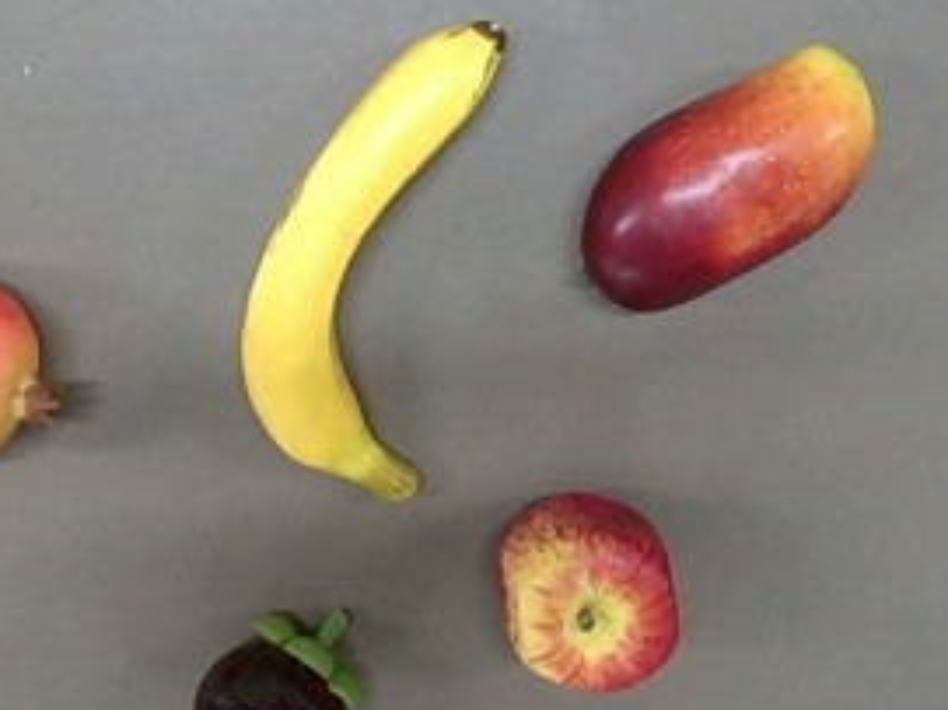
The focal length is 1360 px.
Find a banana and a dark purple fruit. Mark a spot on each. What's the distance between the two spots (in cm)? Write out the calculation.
Banana: at (302, 393), depth: about 51.9 cm
Dark purple fruit: at (271, 708), depth: about 52.4 cm
Difference across the image: about 12.3 cm
Depth difference = 52.4 - 51.9 = 0.5 cm
Total distance = sqrt(difference across the image^2 + depth difference^2) = sqrt(12.3^2 + 0.5^2) = 12.3 cm
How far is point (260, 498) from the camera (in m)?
0.56
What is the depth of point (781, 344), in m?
0.54
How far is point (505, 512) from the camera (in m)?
0.56
